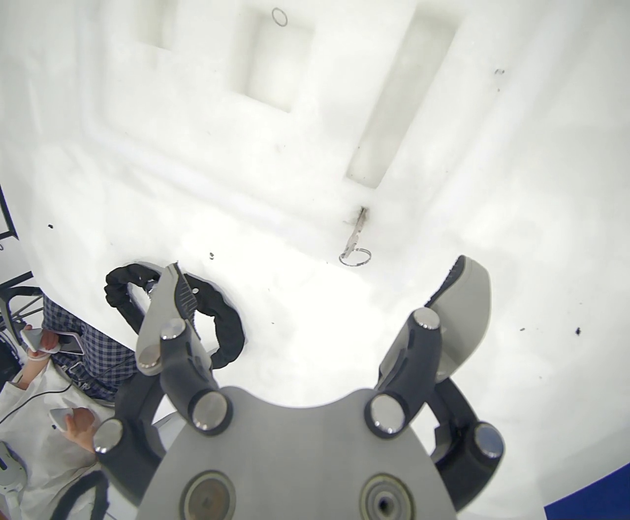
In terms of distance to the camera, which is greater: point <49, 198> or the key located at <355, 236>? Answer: point <49, 198>
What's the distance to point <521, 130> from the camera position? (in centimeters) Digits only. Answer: 13.1
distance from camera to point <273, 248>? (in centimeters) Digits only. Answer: 23.3
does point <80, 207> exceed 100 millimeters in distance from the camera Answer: Yes
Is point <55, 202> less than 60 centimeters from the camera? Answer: Yes
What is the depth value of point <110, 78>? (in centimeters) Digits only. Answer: 17.4
